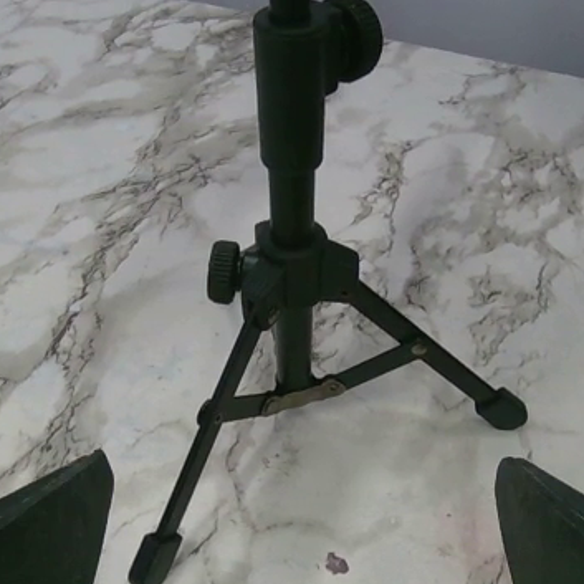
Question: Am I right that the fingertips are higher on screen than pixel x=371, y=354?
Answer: No.

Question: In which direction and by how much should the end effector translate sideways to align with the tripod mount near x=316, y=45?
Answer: Something like 0.003 m right.

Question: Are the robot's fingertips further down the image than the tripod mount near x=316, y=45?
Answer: Yes.

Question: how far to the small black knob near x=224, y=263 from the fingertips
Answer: Approximately 0.098 m.

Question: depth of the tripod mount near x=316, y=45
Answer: Looks like 0.162 m.

